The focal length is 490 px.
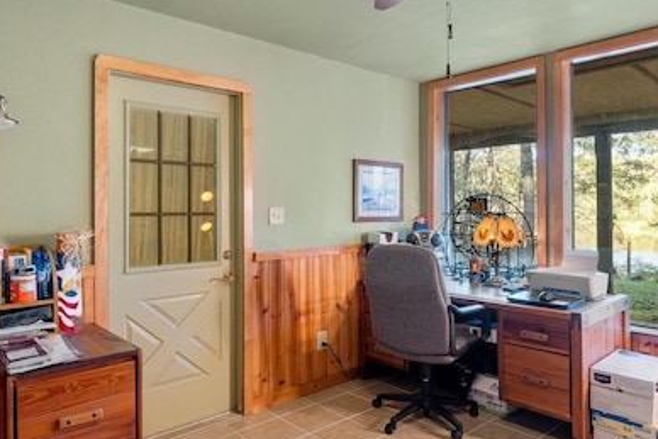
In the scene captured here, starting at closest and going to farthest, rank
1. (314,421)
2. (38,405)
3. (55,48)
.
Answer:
(38,405) < (55,48) < (314,421)

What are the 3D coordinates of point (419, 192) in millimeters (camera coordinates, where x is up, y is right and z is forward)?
(234, 781, 4174)

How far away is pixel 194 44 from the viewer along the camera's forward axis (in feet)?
9.19

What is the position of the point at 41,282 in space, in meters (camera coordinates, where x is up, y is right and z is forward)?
(-0.27, -1.24, 2.13)

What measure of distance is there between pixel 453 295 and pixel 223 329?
4.70 feet

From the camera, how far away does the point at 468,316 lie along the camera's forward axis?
2805 mm

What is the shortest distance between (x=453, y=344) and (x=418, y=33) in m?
1.85

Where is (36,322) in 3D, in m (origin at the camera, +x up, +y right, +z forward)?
(-0.43, -1.23, 2.08)

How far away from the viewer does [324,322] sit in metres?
3.45

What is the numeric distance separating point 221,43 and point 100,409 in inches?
81.2

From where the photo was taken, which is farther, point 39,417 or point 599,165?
point 599,165

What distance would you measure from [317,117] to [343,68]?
1.50 feet

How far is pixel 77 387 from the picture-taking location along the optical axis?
181 cm

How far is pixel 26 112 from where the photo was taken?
7.42 feet

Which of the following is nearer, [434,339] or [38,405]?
[38,405]

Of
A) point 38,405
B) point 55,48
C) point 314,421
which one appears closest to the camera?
point 38,405

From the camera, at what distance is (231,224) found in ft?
10.0

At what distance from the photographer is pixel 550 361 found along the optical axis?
2.60 meters

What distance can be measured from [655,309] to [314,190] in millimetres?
2251

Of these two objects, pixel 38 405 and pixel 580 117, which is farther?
pixel 580 117

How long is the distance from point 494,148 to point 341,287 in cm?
157

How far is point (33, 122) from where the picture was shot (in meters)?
2.28

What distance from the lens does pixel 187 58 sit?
278 centimetres
